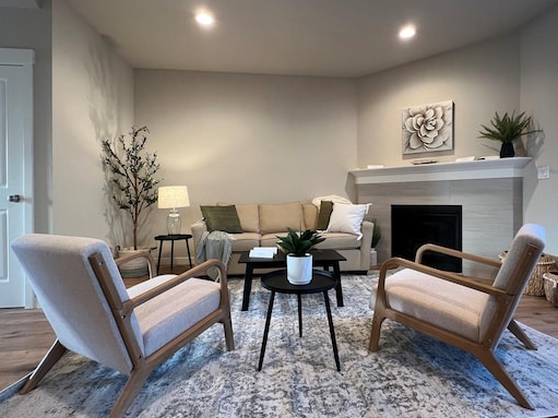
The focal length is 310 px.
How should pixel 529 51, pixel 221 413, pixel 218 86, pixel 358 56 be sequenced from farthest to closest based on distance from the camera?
1. pixel 218 86
2. pixel 358 56
3. pixel 529 51
4. pixel 221 413

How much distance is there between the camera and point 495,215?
3.40m

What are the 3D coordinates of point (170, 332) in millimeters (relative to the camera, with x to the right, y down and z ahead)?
(-538, 618, 1647)

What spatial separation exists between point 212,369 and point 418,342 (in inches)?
52.1

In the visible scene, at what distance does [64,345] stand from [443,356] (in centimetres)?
211

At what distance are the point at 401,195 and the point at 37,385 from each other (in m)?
3.87

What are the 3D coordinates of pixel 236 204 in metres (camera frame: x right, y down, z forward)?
(-0.59, -0.07, 4.55)

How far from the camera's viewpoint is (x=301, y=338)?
2.16 metres

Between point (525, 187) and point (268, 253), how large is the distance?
285 centimetres

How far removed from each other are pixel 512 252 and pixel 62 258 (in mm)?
1971

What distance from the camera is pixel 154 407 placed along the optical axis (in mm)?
1546

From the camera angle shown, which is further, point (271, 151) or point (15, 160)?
point (271, 151)

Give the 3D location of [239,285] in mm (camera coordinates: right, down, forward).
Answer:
(-415, 825, 3490)

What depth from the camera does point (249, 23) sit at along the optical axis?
10.3 feet

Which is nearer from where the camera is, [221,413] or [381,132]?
[221,413]

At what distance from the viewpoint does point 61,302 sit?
58.2 inches

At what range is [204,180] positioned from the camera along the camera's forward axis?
15.3ft

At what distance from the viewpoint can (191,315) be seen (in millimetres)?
1779

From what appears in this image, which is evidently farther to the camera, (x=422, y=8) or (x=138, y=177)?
(x=138, y=177)

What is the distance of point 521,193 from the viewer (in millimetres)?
3260

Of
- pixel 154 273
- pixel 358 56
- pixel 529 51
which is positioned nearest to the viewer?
pixel 154 273

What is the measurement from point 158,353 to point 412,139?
151 inches

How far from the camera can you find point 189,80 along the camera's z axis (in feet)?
14.9
